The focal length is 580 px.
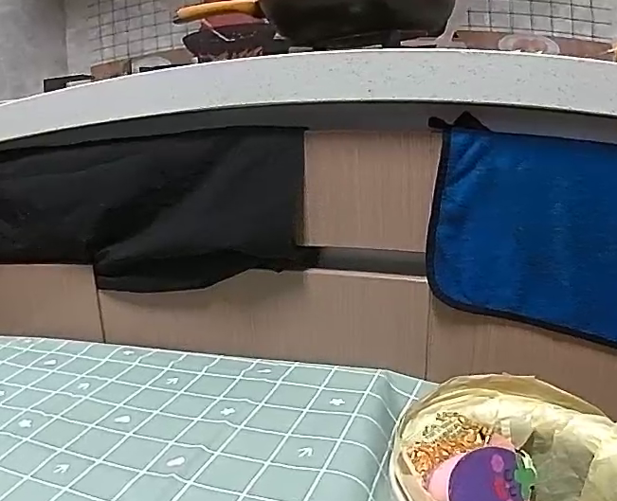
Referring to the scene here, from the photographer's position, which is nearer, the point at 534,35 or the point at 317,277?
the point at 317,277

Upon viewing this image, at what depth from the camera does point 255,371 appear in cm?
64.9

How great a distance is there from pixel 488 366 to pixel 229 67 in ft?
1.40

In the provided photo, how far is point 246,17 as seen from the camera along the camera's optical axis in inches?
47.32

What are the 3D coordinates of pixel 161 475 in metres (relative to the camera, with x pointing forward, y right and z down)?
(0.447, -0.122, 0.185)

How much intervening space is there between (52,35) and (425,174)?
113.0cm

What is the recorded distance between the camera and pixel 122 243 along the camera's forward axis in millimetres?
719

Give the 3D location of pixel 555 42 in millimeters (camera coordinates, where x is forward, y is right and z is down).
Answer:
(1012, 471, -423)

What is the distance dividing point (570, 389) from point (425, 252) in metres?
0.22

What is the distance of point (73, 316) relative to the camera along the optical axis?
2.596 ft

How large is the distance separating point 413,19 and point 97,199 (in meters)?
0.51

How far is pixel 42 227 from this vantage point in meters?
0.75

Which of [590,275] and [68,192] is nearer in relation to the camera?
[590,275]

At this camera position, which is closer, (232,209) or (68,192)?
(232,209)

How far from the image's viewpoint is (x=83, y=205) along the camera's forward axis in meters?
0.71

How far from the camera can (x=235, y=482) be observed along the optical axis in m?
0.44

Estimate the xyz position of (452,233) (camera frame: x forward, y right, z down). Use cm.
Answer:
(58.9, 14.7, -2.1)

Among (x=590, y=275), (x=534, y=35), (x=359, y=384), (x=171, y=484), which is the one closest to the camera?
(x=171, y=484)

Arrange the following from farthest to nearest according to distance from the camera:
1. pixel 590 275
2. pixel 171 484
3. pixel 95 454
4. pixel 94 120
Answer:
pixel 94 120 → pixel 590 275 → pixel 95 454 → pixel 171 484

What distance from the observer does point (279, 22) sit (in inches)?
33.72

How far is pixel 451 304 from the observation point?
1.986 feet

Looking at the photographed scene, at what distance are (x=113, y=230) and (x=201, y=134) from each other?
0.560 ft

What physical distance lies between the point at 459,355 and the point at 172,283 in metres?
0.35
